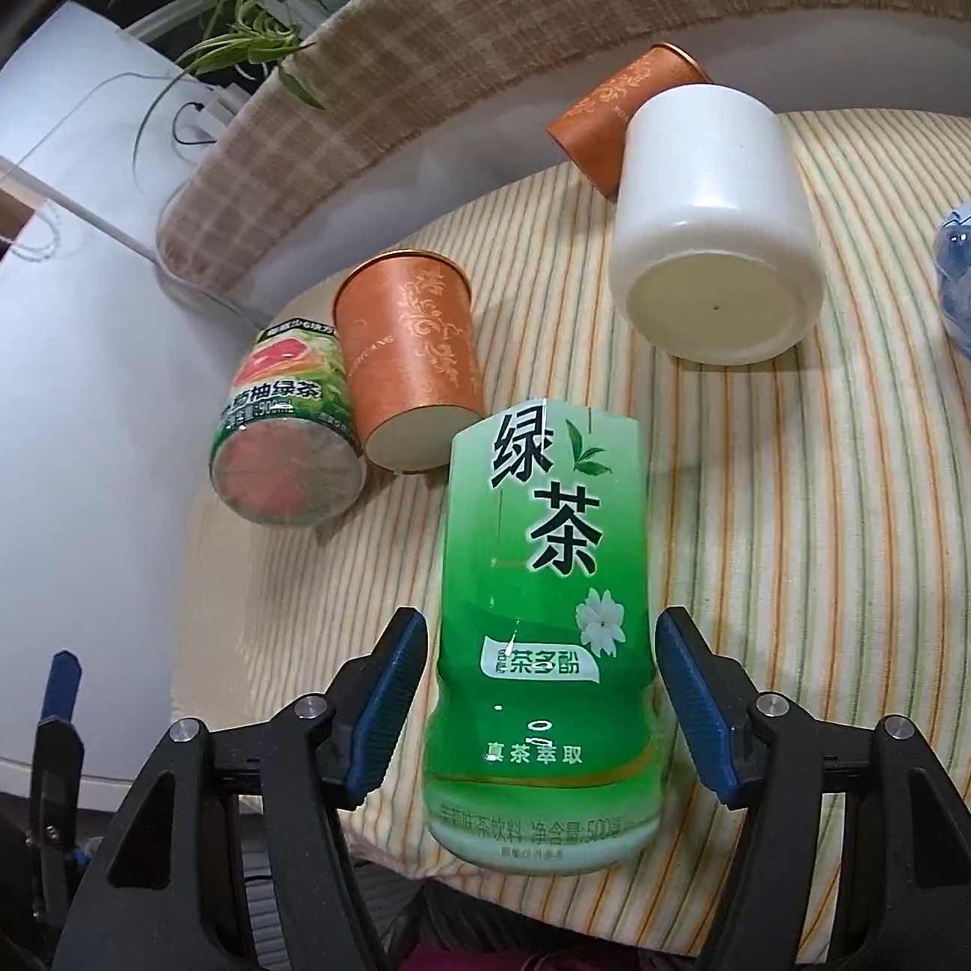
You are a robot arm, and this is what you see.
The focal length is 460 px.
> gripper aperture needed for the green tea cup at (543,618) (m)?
Looks like 0.052 meters.
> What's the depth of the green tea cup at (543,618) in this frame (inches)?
3.9 inches.
